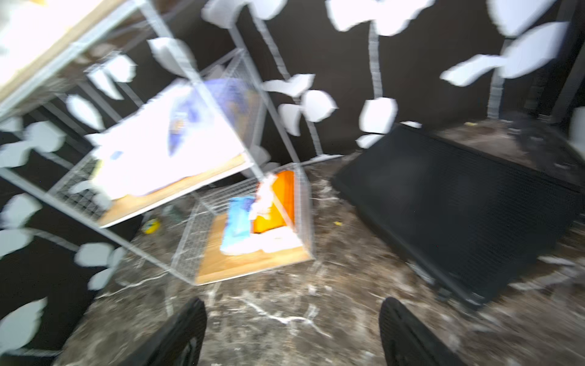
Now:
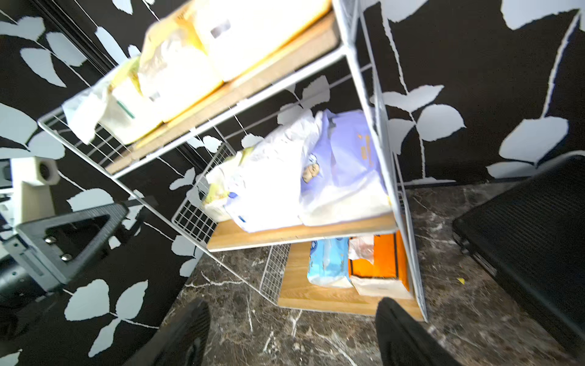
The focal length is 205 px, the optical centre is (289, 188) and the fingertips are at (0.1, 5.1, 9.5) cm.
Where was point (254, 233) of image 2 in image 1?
[146, 196]
